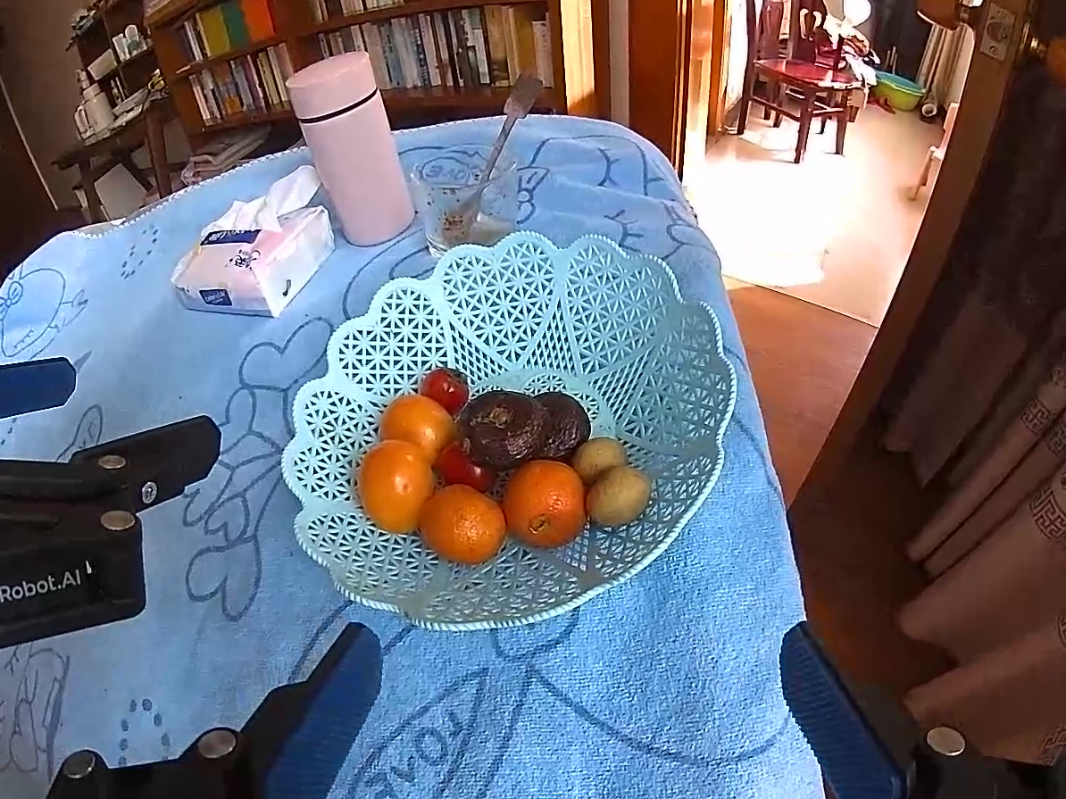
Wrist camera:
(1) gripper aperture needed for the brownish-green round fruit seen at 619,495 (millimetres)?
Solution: 24 millimetres.
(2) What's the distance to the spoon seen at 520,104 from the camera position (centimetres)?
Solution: 31.1 centimetres.
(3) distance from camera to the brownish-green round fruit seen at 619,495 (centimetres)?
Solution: 22.3 centimetres.
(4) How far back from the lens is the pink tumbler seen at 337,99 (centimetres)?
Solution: 27.9 centimetres.
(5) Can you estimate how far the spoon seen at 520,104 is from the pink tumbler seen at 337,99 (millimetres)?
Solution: 127 millimetres.
